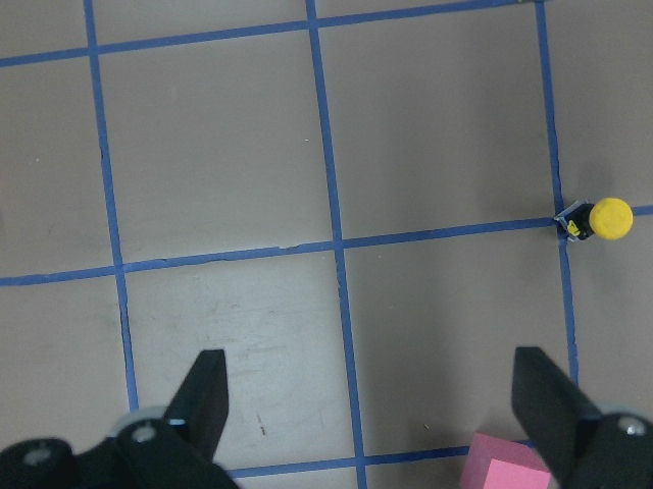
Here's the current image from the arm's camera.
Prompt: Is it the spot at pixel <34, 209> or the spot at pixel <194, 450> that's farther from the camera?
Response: The spot at pixel <34, 209> is deeper.

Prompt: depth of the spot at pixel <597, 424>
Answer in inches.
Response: 4.1 inches.

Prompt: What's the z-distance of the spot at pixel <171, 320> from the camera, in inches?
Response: 20.2 inches, roughly.

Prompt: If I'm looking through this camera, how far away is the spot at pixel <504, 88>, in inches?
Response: It's 19.9 inches away.

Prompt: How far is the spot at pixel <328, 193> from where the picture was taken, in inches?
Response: Depth: 20.0 inches.

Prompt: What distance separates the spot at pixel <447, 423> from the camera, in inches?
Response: Looks like 20.1 inches.

